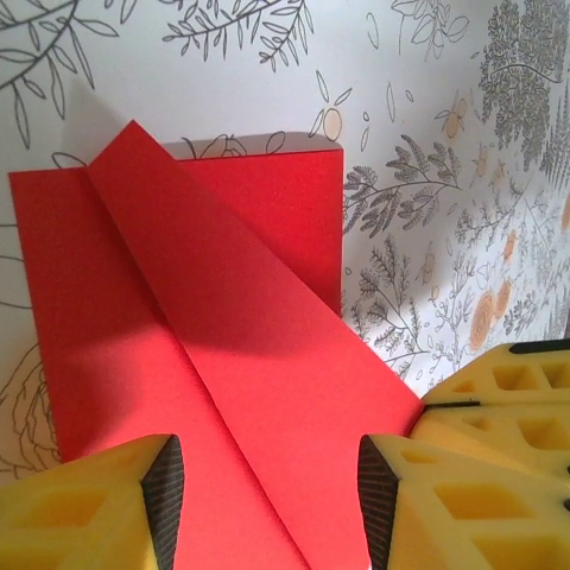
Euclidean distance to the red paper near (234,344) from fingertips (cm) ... 2.6
